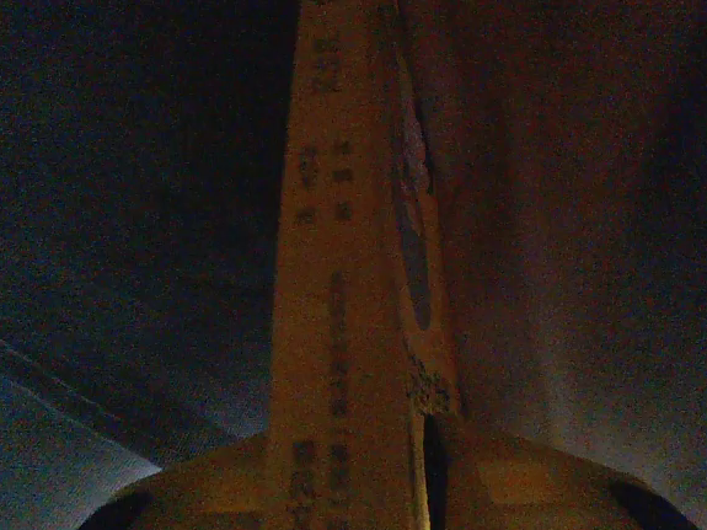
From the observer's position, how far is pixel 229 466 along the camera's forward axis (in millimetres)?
72

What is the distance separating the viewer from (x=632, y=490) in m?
0.061

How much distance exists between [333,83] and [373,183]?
24mm

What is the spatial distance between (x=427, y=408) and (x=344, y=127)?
2.27 inches

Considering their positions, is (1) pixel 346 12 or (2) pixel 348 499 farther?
(1) pixel 346 12

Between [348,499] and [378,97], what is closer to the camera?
[348,499]

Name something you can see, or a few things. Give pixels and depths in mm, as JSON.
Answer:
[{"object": "yellow book", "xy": [342, 273], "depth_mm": 68}]

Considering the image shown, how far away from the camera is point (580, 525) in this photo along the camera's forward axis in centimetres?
5.6

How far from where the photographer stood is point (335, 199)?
0.074 meters

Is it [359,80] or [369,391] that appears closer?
[369,391]

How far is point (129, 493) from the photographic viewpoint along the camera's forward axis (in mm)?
65

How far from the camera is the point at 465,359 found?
6.80 inches

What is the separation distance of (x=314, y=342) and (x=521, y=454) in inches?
1.43

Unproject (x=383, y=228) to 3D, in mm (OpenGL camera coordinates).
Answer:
(4, 5, -71)

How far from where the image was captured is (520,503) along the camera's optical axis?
61 mm

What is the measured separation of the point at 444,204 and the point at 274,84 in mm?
68

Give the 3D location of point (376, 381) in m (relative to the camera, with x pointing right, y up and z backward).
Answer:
(0.003, -0.015, -0.061)

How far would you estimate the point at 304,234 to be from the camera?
0.072 meters
